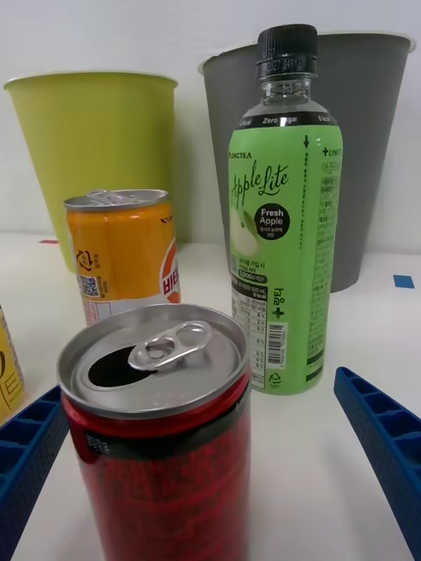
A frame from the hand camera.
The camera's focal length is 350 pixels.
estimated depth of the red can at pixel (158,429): 0.075 m
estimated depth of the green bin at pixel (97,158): 0.382 m
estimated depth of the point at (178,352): 0.095 m
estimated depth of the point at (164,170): 0.438 m
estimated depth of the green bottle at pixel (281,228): 0.182 m
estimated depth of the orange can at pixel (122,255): 0.157 m
